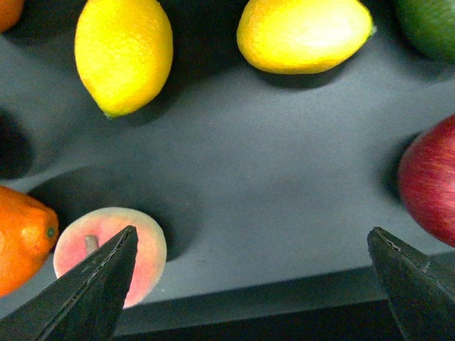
### Is moving up or moving down in the wrist cam view what aims the gripper at the green fruit near [426, 24]?
A: up B: down
A

### Estimate the left/right move needed to align the gripper with the peach near [145, 254].
A: left by 0.069 m B: right by 0.069 m
A

### What distance is the red apple near [430, 181] from the robot's fingertips?
A: 0.184 m B: 0.111 m
B

### In this image, how far are the gripper's fingertips from the dark shelf tier near [270, 178]?
A: 0.126 m B: 0.208 m C: 0.076 m D: 0.046 m
A

